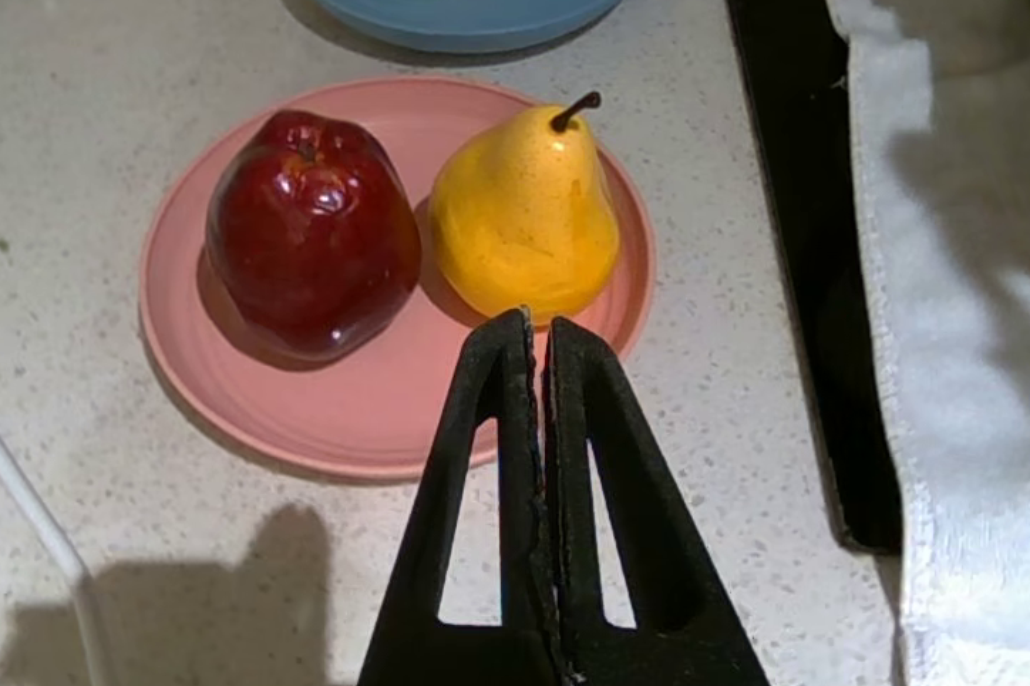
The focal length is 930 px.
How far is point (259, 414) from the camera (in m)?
0.35
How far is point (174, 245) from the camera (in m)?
0.38
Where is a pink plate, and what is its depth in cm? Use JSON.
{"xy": [342, 417], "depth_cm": 35.4}
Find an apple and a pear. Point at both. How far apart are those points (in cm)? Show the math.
Apple: at (310, 222), depth ≈ 30.3 cm
Pear: at (519, 204), depth ≈ 31.8 cm
Gap across the image ≈ 7.0 cm
Depth gap = 31.8 − 30.3 = 1.5 cm
Total distance = √(gap across the image² + depth gap²) = √(7.0² + 1.5²) = 7.2 cm
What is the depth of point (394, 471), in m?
0.33
